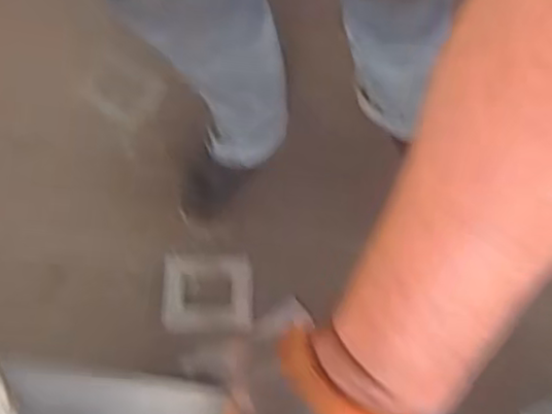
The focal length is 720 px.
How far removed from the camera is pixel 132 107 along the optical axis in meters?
1.293

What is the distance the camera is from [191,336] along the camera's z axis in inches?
46.30

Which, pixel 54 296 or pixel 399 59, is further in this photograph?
pixel 54 296

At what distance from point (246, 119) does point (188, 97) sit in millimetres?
167

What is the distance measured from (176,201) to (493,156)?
39.59 inches

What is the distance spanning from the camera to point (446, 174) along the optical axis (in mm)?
300

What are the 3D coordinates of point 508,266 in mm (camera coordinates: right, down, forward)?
(97, 25, 299)

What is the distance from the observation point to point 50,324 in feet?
3.852

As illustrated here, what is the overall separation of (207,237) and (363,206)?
0.270 metres

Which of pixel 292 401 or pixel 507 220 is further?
pixel 292 401

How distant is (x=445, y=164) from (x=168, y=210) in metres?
0.983

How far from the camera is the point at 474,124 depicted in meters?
0.282

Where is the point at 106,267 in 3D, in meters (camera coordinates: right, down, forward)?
(-0.281, 0.100, 1.216)

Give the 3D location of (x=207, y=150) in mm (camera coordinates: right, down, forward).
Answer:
(-114, -94, 1215)

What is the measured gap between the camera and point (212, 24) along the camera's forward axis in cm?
92.2

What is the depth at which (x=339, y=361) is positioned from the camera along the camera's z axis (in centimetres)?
37.5

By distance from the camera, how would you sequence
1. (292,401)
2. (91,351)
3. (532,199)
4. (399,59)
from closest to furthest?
1. (532,199)
2. (292,401)
3. (399,59)
4. (91,351)

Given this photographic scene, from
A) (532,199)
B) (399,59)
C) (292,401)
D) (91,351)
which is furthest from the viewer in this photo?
(91,351)

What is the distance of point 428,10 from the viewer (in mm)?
860

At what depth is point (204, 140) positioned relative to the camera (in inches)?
48.14

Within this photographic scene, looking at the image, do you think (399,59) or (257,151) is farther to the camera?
(257,151)

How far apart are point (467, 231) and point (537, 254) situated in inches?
1.17

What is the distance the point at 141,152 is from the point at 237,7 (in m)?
0.405
